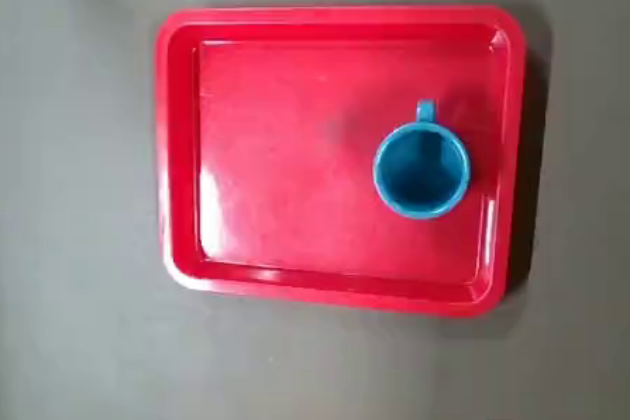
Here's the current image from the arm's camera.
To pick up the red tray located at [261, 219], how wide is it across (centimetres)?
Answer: Approximately 36 centimetres.
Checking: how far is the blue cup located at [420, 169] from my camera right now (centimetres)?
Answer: The camera is 49 centimetres from the blue cup located at [420, 169].
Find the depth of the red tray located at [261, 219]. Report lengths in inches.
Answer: Somewhere near 21 inches.
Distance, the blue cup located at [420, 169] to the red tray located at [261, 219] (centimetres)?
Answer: It comes to 17 centimetres.
